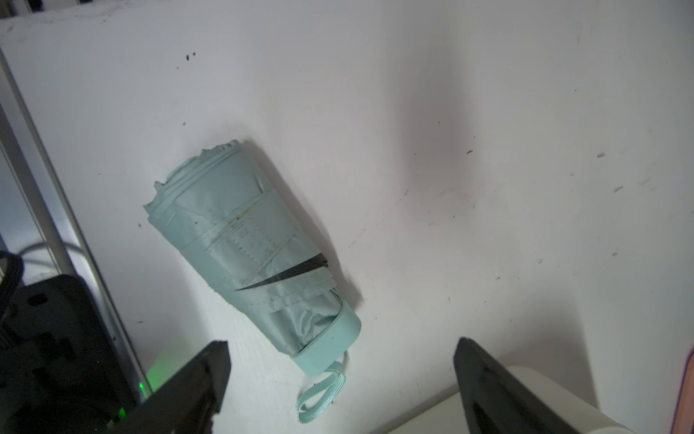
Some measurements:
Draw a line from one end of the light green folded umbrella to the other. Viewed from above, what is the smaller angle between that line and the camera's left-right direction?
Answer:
62 deg
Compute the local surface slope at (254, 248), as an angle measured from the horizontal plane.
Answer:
16 deg
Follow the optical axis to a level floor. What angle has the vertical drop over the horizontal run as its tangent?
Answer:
77 deg
